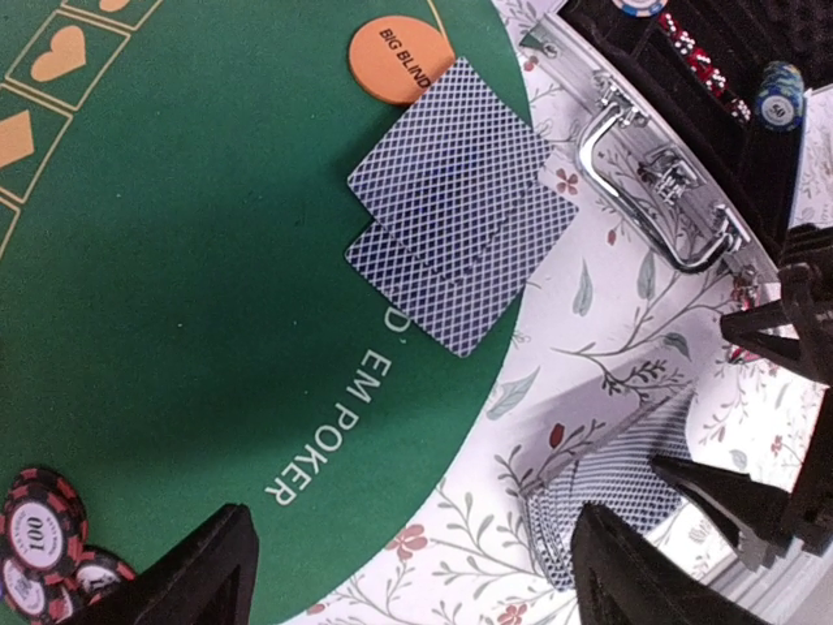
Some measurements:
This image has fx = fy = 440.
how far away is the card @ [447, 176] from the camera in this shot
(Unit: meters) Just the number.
0.18
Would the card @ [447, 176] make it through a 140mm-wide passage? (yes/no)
Yes.
